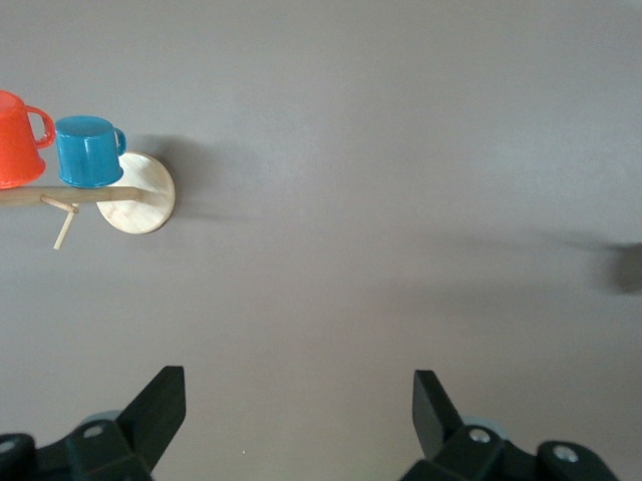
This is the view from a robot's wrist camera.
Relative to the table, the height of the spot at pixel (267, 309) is 0 centimetres.
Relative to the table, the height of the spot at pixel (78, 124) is 15 centimetres.
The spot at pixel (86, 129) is 15 centimetres above the table.
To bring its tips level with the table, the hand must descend 46 centimetres.
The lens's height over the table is 61 centimetres.
